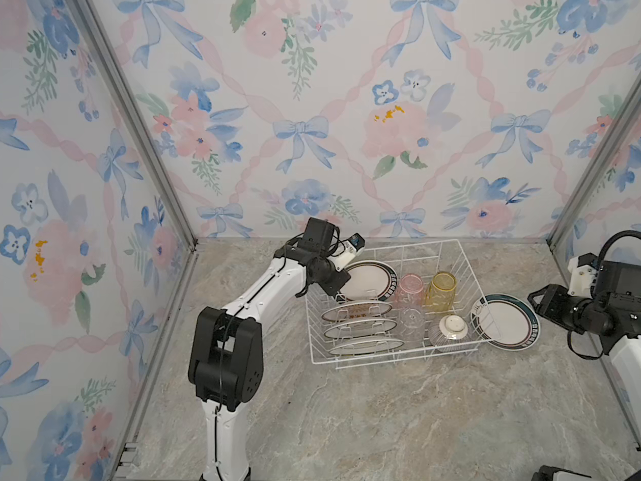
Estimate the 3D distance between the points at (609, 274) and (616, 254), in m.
0.461
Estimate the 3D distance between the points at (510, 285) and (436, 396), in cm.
43.2
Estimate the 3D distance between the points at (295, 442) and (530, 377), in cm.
58.8
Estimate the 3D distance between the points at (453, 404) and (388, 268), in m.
0.360
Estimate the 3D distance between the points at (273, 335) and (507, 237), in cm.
82.3
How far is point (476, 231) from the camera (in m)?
1.250
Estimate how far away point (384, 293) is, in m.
1.035
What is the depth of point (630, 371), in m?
0.514
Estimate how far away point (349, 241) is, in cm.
86.4
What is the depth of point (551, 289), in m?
0.719
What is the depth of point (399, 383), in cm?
92.9
